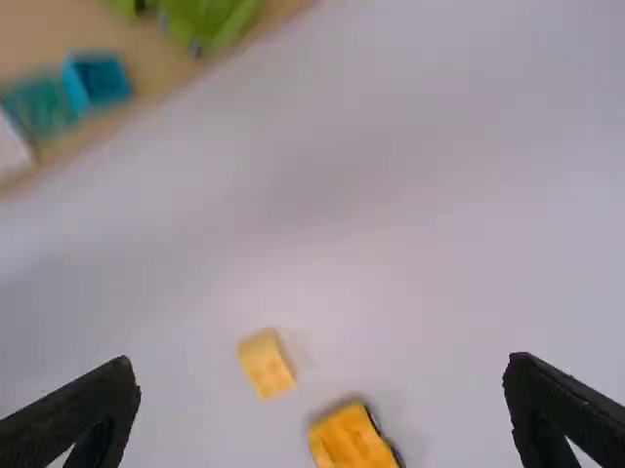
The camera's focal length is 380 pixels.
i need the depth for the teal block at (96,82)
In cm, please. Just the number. 25.5
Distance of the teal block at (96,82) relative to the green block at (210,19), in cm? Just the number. 8.8
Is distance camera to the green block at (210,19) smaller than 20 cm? No.
